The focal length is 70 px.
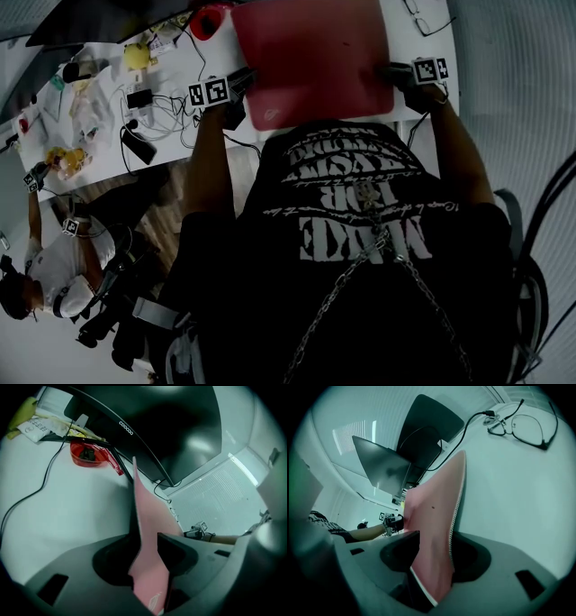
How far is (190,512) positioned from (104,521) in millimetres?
775

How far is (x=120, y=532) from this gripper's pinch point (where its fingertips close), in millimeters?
58

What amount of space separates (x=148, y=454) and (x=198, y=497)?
732 mm

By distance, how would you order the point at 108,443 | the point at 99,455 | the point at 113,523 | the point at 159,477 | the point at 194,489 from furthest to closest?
the point at 194,489
the point at 159,477
the point at 108,443
the point at 99,455
the point at 113,523

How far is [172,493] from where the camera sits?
790 millimetres

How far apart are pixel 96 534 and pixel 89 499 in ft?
0.202

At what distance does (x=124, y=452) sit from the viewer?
0.895 ft

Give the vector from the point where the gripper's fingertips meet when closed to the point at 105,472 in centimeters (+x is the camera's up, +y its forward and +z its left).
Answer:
(12.9, 4.8, 11.1)

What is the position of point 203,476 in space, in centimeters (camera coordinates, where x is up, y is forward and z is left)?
(28.8, 61.2, -68.6)

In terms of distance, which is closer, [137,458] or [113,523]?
[113,523]

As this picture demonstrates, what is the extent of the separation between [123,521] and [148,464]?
342mm

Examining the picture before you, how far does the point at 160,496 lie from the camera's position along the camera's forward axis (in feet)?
1.545

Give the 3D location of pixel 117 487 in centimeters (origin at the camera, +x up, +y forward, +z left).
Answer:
(3.8, 17.4, 7.2)

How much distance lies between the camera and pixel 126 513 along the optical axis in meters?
0.160

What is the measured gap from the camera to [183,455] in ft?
0.663

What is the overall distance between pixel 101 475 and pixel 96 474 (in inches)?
0.55

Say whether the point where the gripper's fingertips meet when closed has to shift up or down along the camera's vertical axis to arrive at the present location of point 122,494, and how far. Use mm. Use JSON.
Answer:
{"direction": "up", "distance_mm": 73}

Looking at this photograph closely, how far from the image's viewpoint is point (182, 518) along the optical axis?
0.670m

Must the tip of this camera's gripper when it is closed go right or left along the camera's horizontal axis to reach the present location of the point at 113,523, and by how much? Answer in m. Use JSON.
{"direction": "left", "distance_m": 0.067}

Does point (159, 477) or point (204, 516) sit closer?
point (159, 477)

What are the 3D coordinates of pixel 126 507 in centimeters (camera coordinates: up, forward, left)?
(-1.6, 17.1, 4.3)

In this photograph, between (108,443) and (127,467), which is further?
(127,467)

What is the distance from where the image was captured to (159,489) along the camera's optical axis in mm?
599

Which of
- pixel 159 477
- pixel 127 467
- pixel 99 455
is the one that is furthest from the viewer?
pixel 159 477

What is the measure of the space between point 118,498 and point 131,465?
243mm

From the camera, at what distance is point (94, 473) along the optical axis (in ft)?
0.422

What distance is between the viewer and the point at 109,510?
0.128m
